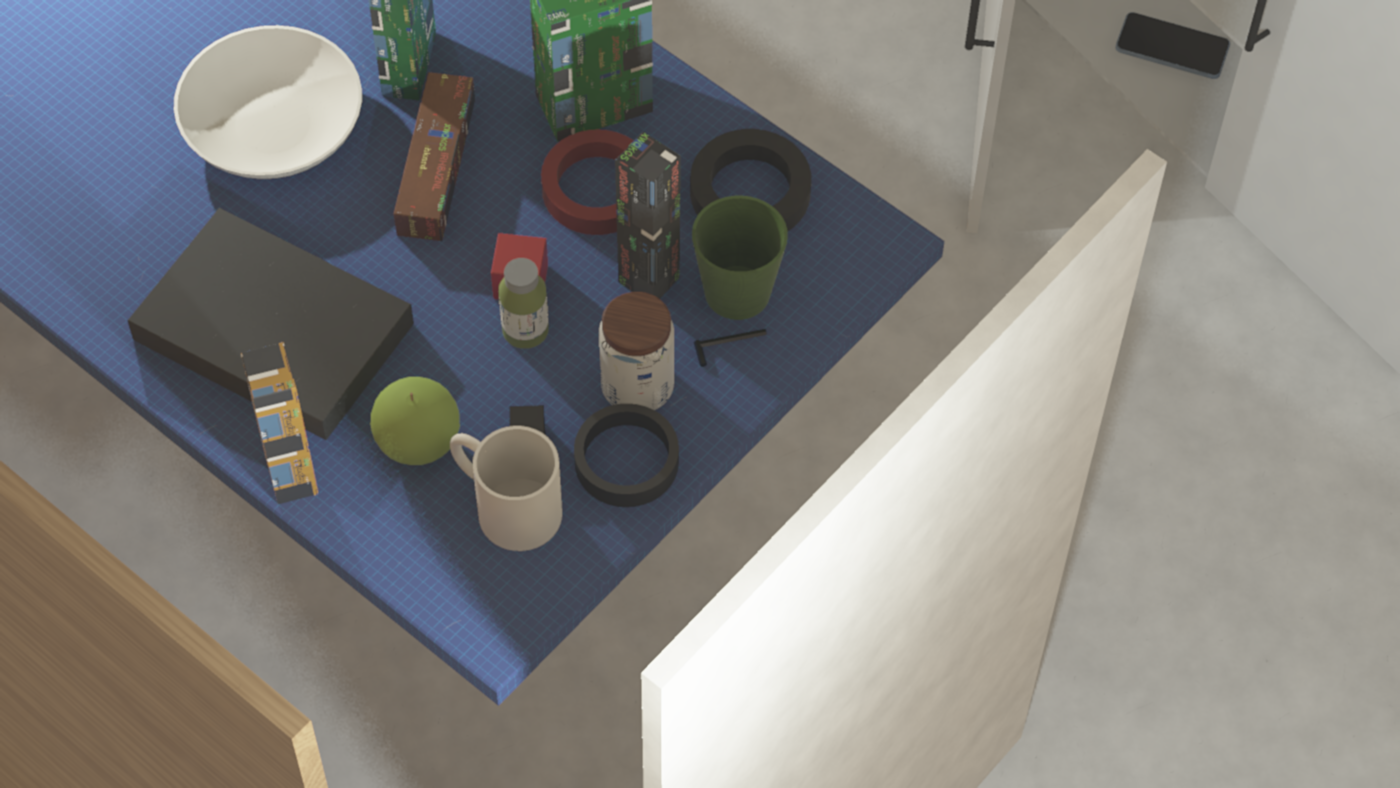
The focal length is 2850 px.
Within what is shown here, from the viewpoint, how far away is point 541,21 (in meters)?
2.619

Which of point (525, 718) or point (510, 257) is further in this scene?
point (525, 718)

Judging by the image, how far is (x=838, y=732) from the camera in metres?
2.625

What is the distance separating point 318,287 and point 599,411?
0.287 m

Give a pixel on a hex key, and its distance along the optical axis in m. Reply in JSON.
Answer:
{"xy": [723, 340], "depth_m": 2.613}

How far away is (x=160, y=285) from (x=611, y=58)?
0.465 metres

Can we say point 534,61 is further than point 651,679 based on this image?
Yes

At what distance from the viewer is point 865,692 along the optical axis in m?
2.617

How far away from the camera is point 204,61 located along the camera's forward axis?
273.7cm

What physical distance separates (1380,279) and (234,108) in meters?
1.515

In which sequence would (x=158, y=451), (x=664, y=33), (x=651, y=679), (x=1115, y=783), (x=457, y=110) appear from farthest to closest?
(x=664, y=33), (x=158, y=451), (x=1115, y=783), (x=457, y=110), (x=651, y=679)

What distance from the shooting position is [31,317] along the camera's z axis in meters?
2.629

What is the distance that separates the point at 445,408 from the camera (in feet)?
8.219

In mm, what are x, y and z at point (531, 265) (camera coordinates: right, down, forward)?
(-150, -115, 2546)

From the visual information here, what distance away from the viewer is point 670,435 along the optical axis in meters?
2.538

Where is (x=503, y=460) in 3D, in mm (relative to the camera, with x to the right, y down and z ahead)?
(-172, 58, 2502)

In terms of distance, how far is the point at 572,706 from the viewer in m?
3.360

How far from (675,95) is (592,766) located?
0.917m
